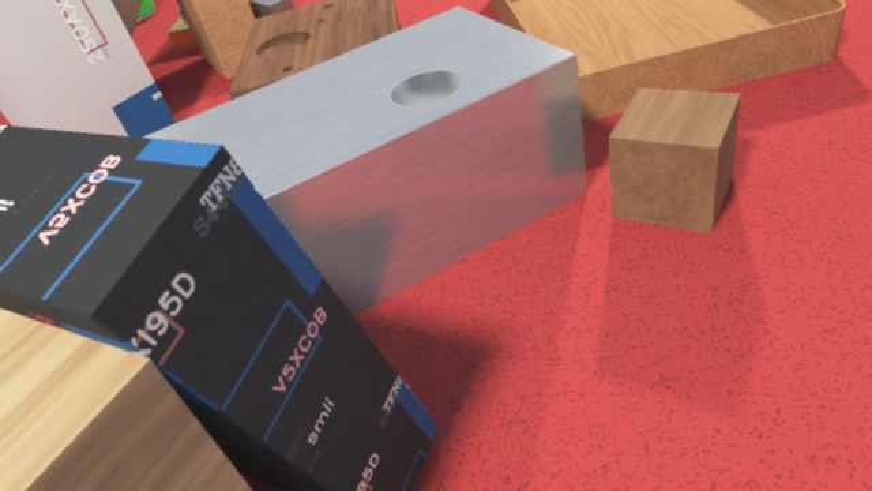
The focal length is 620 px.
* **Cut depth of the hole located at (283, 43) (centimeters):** 0.4 cm
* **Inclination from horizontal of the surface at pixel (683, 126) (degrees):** 0°
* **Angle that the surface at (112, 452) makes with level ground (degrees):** 90°
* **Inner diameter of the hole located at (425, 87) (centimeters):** 2.6 cm
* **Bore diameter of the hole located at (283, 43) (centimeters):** 3.1 cm
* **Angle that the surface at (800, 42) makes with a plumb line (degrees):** 0°
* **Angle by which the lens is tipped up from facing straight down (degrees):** 51°
